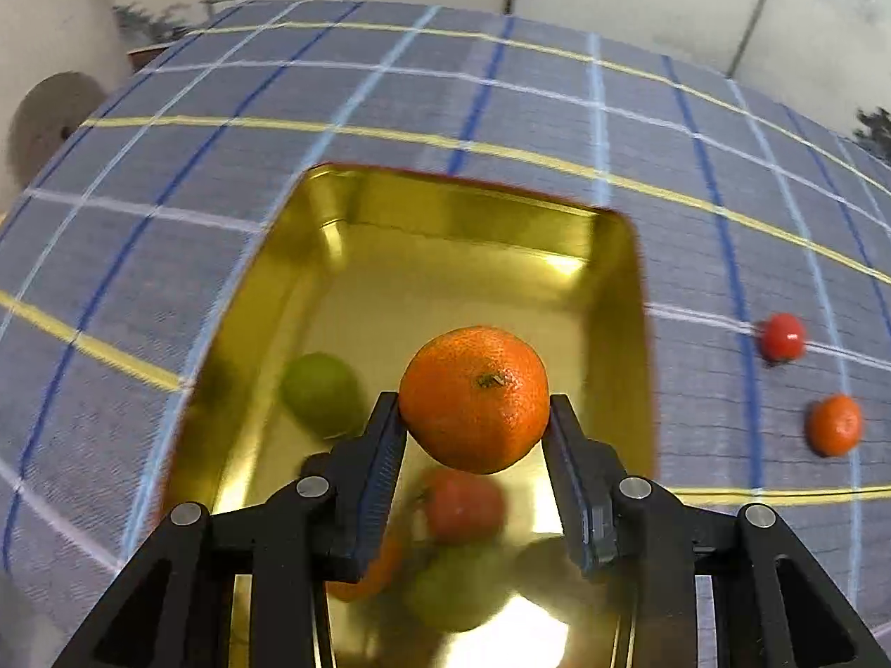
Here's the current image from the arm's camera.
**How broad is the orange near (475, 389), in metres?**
0.037 m

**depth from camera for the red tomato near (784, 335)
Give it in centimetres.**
21.1 cm

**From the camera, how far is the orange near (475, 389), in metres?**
0.100 m

